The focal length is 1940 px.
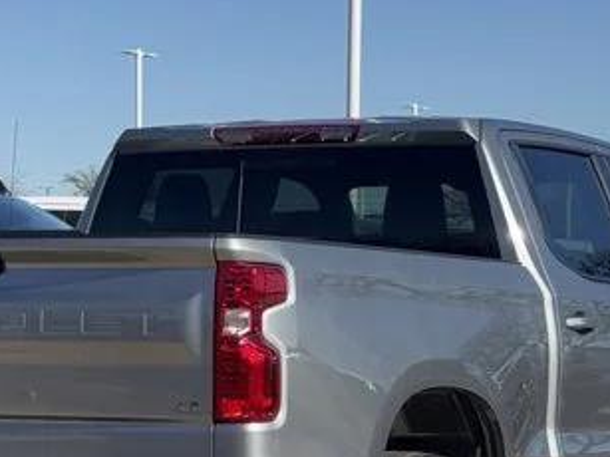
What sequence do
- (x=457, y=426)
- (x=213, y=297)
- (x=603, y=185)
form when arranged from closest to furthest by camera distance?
(x=213, y=297) → (x=457, y=426) → (x=603, y=185)

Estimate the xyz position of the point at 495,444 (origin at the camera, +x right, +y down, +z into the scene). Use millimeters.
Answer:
(662, 747, 6697)

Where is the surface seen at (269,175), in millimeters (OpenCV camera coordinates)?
(-142, -209, 7715)

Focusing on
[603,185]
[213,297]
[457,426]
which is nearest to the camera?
[213,297]

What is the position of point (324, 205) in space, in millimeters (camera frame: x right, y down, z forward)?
(78, -89, 7611)

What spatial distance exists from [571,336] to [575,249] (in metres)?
0.50

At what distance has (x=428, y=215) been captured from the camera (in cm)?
738

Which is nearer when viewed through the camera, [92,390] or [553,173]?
[92,390]

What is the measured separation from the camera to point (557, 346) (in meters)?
7.01

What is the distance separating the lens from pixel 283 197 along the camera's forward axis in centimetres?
770

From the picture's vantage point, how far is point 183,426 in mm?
5542

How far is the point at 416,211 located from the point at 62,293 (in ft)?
6.74

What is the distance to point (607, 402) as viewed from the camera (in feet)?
24.1

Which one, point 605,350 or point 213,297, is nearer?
point 213,297

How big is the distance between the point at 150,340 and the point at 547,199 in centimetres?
240

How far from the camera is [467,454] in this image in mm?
6846

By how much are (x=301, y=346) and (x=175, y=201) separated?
2.36 meters

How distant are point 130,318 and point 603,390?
240 cm

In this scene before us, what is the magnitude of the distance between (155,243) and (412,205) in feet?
6.64

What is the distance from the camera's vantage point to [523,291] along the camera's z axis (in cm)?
688

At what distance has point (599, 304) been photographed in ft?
24.1

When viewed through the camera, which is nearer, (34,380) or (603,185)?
(34,380)

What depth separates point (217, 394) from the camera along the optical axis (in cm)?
550
